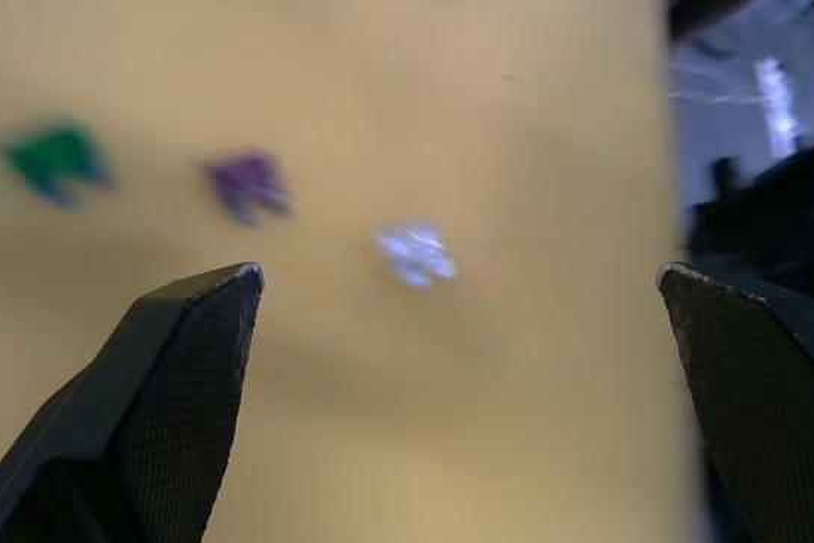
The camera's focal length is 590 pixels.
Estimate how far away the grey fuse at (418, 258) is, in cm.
17.8
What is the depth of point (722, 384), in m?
0.083
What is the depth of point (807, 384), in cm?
6.5
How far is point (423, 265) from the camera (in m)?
0.176
